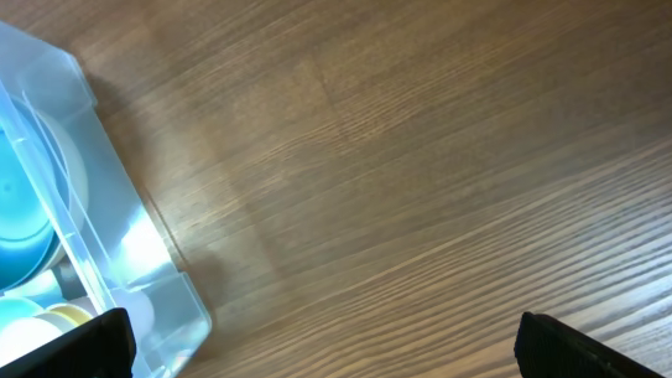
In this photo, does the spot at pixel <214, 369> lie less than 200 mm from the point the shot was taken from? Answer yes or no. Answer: no
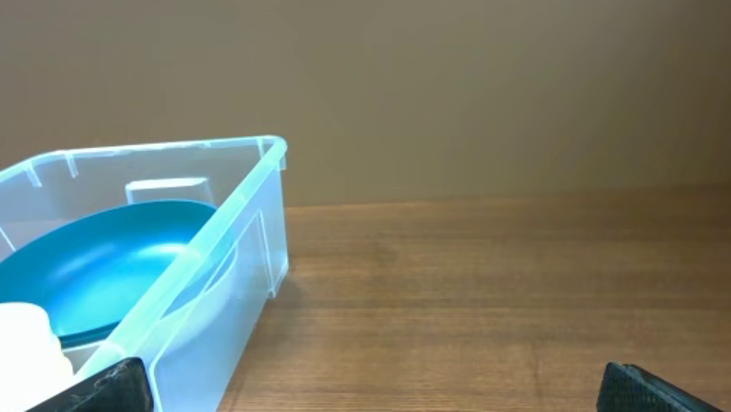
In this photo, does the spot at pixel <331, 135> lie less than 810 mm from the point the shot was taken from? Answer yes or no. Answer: yes
